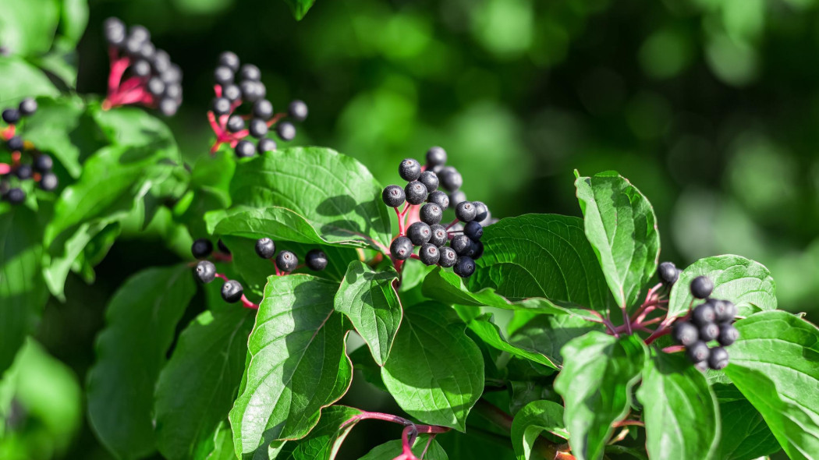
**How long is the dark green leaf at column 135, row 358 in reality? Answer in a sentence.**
At full length, the dark green leaf at column 135, row 358 measures close to 7 centimetres.

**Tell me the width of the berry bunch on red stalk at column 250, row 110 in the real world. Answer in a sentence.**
Side to side, the width of the berry bunch on red stalk at column 250, row 110 is about 4 centimetres.

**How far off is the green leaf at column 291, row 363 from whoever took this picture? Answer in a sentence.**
From where the picture was taken, the green leaf at column 291, row 363 is about 28 centimetres away.

